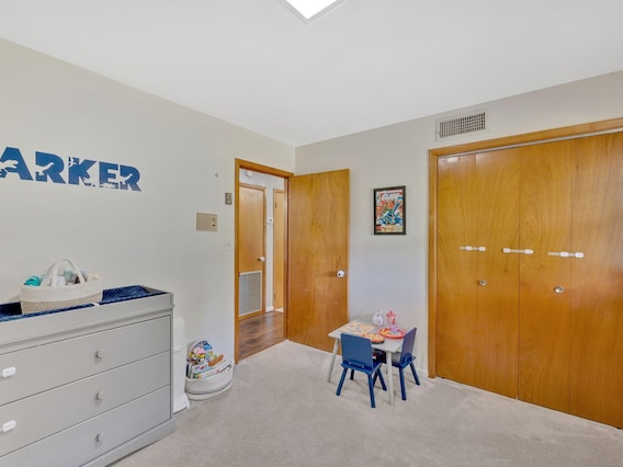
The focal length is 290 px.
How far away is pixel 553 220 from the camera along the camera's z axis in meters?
2.24

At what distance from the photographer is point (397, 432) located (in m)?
1.96

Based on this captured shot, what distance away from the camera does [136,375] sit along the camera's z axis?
170 cm

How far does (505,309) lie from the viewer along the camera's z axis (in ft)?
7.91

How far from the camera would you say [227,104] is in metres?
2.41

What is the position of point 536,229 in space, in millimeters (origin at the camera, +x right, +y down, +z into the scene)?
(1706, -30, 2296)

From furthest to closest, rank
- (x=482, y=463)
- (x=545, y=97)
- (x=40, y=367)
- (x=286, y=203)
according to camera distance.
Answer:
(x=286, y=203) → (x=545, y=97) → (x=482, y=463) → (x=40, y=367)

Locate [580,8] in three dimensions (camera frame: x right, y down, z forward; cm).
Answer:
(127, -107, 144)

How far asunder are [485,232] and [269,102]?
2.10m

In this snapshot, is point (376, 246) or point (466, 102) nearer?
point (466, 102)

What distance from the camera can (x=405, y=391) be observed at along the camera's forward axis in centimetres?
240

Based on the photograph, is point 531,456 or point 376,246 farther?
point 376,246

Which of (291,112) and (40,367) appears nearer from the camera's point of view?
(40,367)

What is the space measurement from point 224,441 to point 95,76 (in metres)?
2.55

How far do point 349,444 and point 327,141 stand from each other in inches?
111

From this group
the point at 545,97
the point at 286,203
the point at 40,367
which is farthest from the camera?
the point at 286,203

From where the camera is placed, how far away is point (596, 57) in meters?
1.86

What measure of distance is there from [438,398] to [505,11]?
256cm

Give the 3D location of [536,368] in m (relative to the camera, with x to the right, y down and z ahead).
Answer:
(1.70, 1.03, 2.29)

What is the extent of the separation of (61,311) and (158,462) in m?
1.02

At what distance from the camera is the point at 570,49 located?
1.77 metres

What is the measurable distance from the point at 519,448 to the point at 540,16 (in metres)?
2.42

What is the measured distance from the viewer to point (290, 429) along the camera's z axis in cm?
196
